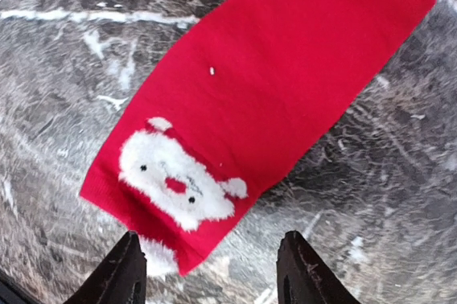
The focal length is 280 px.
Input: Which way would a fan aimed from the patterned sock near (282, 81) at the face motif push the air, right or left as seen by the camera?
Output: Left
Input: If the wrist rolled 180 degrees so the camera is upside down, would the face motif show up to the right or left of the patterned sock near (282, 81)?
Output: Right
